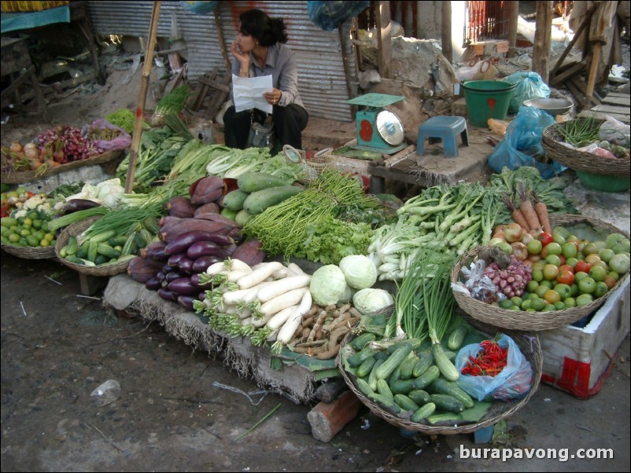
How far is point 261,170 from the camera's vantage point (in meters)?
5.02

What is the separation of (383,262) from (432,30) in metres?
7.43

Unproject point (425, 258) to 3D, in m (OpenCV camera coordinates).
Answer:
(0.69, 0.14, 3.68)

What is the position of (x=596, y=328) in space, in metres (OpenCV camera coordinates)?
(1.54, 0.50, 3.19)

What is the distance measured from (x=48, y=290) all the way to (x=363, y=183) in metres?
2.90

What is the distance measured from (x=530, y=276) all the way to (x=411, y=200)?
3.88 feet

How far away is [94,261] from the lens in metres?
4.57

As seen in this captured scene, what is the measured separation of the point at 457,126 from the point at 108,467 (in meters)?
3.86

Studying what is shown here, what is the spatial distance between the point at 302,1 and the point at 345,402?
216 inches

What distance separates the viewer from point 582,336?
317 cm

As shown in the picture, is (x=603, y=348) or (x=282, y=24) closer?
(x=603, y=348)

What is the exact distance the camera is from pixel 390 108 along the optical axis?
6.50m

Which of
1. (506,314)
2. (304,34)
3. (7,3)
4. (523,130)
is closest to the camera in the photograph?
(506,314)

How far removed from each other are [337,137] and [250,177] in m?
2.69

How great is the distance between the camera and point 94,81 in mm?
9938

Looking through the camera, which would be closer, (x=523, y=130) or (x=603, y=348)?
(x=603, y=348)

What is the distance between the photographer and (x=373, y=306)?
359 centimetres

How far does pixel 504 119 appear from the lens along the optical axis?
6.04 meters

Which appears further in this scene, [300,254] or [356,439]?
[300,254]

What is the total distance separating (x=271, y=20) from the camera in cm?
576

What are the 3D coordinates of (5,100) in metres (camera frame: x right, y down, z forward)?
(-4.48, -1.96, 8.42)

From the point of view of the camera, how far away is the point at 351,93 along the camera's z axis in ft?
23.9

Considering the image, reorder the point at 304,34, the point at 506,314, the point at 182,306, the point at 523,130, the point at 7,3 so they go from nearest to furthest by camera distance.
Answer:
the point at 506,314 → the point at 182,306 → the point at 523,130 → the point at 304,34 → the point at 7,3
